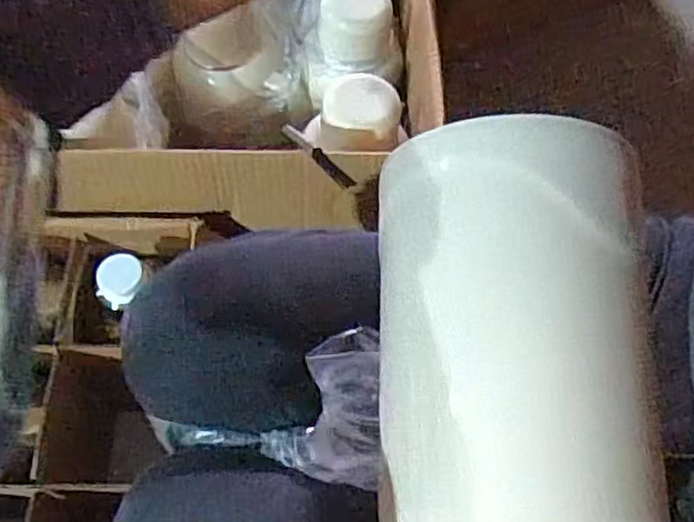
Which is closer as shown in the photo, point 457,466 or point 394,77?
point 457,466

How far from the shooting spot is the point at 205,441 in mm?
407

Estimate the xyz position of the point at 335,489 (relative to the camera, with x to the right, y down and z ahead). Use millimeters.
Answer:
(-6, 126, 379)

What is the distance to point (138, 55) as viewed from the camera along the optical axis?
31.8 centimetres

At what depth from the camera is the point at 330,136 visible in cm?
67.5

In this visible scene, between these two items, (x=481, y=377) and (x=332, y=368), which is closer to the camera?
(x=481, y=377)

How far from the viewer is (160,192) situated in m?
0.672

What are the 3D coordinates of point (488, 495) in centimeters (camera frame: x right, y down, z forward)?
(5.8, 9.6, 28.0)

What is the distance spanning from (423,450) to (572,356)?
7.6 cm

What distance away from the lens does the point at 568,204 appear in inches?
11.81

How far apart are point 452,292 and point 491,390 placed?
0.149 ft

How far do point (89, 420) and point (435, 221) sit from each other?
480 millimetres

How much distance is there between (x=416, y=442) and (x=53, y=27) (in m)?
0.233

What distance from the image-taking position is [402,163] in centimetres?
34.1

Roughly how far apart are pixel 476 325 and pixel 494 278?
22 mm

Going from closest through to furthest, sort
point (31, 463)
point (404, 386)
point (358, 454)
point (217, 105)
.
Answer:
point (404, 386), point (358, 454), point (31, 463), point (217, 105)

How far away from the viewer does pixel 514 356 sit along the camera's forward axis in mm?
296

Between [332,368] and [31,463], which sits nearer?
[332,368]

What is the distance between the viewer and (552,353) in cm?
29.4

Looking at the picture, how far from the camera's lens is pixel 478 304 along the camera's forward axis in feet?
0.994

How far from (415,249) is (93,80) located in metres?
0.168

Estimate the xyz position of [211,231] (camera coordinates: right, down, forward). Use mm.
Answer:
(-132, -28, 668)

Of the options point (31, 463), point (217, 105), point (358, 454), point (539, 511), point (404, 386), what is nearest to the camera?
point (539, 511)
